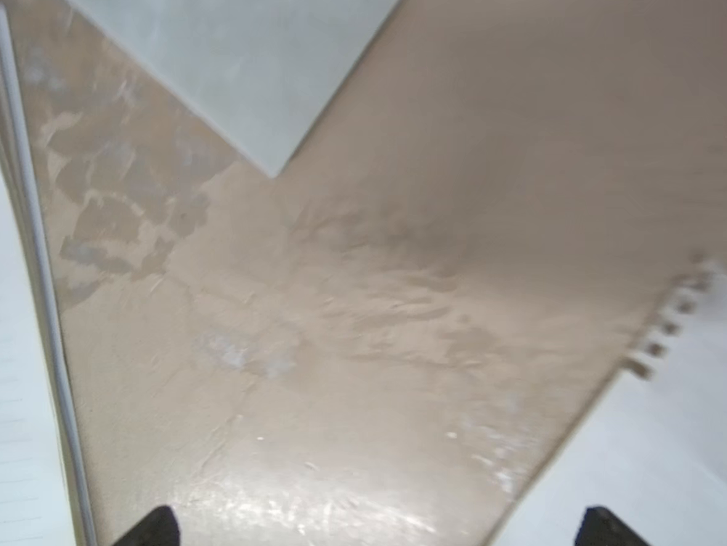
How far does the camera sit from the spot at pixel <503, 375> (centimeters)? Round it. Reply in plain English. Measured from the camera, the spot at pixel <503, 375> is 17 centimeters away.
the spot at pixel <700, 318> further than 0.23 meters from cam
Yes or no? No.
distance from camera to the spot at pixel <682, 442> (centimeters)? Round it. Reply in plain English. In camera coordinates, the spot at pixel <682, 442> has a depth of 16 centimeters.
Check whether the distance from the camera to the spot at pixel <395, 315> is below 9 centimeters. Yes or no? No.
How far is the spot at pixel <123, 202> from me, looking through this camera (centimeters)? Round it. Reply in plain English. The spot at pixel <123, 202> sits 19 centimeters from the camera.
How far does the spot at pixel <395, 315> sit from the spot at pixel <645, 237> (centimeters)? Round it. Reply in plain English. The distance of the spot at pixel <645, 237> from the spot at pixel <395, 315> is about 10 centimeters.
